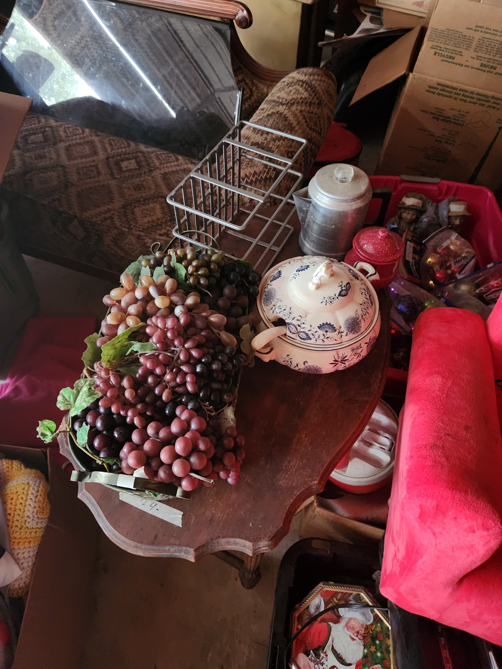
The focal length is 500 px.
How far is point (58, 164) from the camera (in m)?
1.946
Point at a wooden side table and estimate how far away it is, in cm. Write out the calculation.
Location: (270, 465)
Opposite edges: (136, 553), (388, 355)
Size in the image = √((388 - 136)² + (553 - 355)²) = 320 px
Actual size ≈ 57.0 cm
Depth = focal length · actual size / size in the image = 500 · 57.0 / 320 = 89.1 cm
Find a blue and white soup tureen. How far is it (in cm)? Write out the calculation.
Location: (317, 314)
Opposite edges: (258, 329), (377, 300)
Size in the image = √((377 - 258)² + (329 - 300)²) = 122 px
Actual size ≈ 22.6 cm
Depth = focal length · actual size / size in the image = 500 · 22.6 / 122 = 92.6 cm
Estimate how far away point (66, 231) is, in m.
1.824
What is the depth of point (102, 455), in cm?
77.5
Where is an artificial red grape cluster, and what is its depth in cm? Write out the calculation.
Location: (165, 445)
Opposite edges: (73, 425), (242, 462)
Size in the image = √((242 - 73)² + (462 - 425)²) = 173 px
Actual size ≈ 27.4 cm
Depth = focal length · actual size / size in the image = 500 · 27.4 / 173 = 79.2 cm
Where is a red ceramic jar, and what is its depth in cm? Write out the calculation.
Location: (377, 253)
Opposite edges: (361, 230), (395, 278)
Size in the image = √((395 - 361)² + (278 - 230)²) = 59 px
Actual size ≈ 12.5 cm
Depth = focal length · actual size / size in the image = 500 · 12.5 / 59 = 105.9 cm
